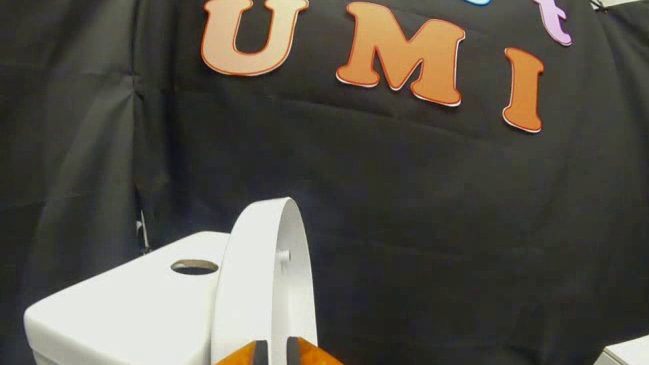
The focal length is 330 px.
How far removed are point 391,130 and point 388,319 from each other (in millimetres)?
719

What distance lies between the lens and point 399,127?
0.983 m

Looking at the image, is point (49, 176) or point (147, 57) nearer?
point (49, 176)

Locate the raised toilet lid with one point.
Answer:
(264, 279)

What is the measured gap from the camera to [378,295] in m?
1.023

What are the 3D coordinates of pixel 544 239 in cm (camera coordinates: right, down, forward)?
(81.8, 20.9, 99.1)

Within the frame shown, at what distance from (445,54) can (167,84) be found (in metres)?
0.942

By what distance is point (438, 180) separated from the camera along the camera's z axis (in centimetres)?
99.3

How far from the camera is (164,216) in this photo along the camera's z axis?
103.6 cm

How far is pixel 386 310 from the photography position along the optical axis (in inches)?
40.36

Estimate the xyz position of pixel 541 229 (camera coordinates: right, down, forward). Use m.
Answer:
(0.796, 0.167, 0.990)

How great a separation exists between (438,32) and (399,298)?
103.3 cm

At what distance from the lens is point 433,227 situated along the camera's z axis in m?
1.003

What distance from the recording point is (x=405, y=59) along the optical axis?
0.961m

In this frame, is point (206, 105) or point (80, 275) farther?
point (206, 105)

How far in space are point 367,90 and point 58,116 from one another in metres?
0.913

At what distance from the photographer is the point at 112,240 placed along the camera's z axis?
2.733 ft
